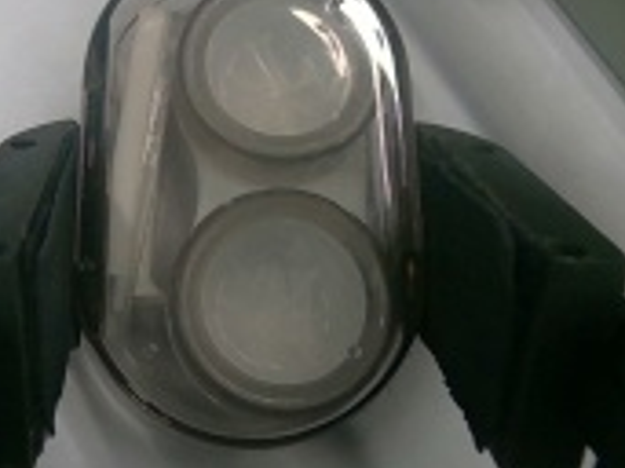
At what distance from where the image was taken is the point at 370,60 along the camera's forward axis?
3.46 inches

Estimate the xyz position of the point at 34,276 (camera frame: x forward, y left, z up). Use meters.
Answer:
(0.070, 0.025, -0.004)

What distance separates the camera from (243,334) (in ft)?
0.263

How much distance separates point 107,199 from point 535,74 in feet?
0.231

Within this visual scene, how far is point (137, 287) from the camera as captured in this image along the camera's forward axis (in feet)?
0.265

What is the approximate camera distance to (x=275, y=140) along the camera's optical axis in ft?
0.273

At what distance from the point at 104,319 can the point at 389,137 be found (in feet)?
0.119

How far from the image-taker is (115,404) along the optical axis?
0.103 m

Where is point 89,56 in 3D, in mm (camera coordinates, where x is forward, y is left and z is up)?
(87, 25, 20)

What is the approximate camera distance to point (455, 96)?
12.0 centimetres

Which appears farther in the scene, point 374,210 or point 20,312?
point 374,210

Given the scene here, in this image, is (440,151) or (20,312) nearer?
(20,312)

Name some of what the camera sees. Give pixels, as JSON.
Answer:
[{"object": "small clear case", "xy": [246, 184]}]

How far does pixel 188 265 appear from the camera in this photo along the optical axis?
3.15 inches

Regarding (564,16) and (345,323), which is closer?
(345,323)

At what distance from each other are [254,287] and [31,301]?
23mm

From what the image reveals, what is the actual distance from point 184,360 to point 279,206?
1.8 centimetres

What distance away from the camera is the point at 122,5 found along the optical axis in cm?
8.5
